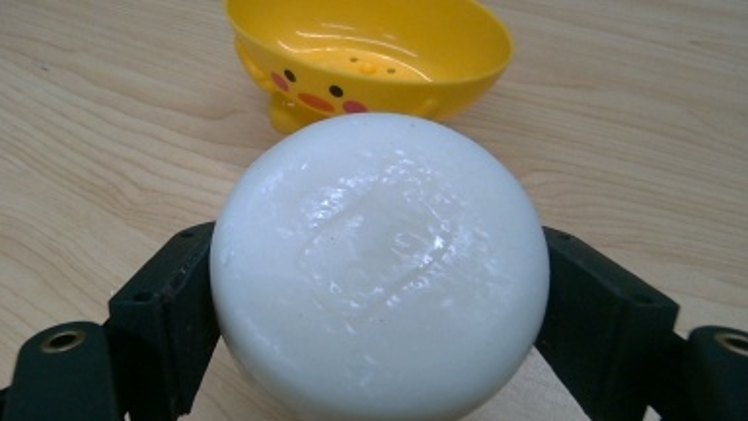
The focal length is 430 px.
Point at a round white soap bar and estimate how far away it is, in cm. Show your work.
Location: (378, 248)
Opposite edges: (261, 156), (496, 391)
Span in the image = √((496 − 261)² + (391 − 156)²) = 332 px
Physical span ≈ 6.2 cm
Distance from the camera = focal length × physical span / span in the image = 430 × 6.2 / 332 = 8.0 cm
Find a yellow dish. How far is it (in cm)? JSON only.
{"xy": [345, 55], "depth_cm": 22.2}
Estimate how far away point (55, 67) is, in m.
0.26
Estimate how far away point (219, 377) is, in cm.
15.3
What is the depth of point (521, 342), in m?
0.07
